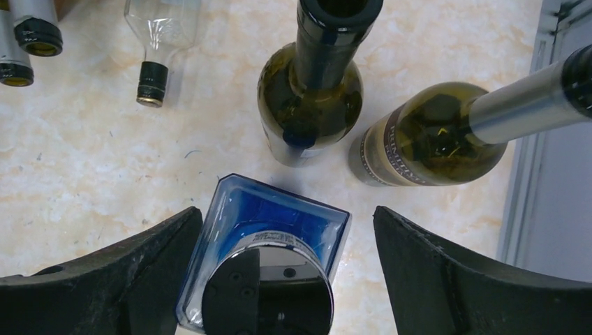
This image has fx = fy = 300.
Identify whether the black cap near <38, 35> is left or right of the gripper in the image.
[A] right
[B] left
[B] left
Depth of the black cap near <38, 35> from the viewer?
[A] 0.041 meters
[B] 0.225 meters
[C] 0.072 meters
[D] 0.127 meters
[B] 0.225 meters
how far left-right is the wine bottle near <161, 20> relative to the hand
[A] 0.148 meters to the right
[B] 0.148 meters to the left
[B] 0.148 meters to the left
how far forward must the claw go to be level with the wine bottle near <161, 20>
[A] 0.122 meters
[B] 0.269 meters
[C] 0.056 meters
[B] 0.269 meters
